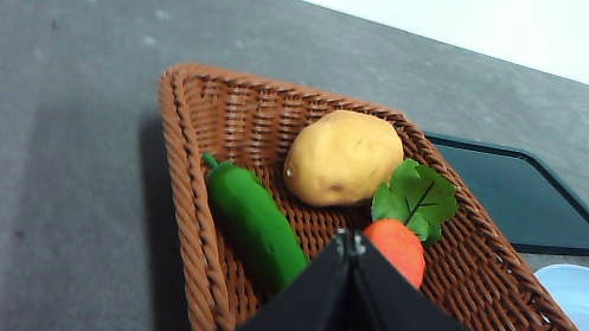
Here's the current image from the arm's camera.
does the gripper need to shift right to line up with the green vegetable at (255, 222) Answer: no
Checking alignment with the brown wicker basket at (186, 177): does the arm go left or right? Answer: left
Which of the tan-yellow potato at (341, 156) and the carrot at (397, 250) is closer to the fingertips? Answer: carrot
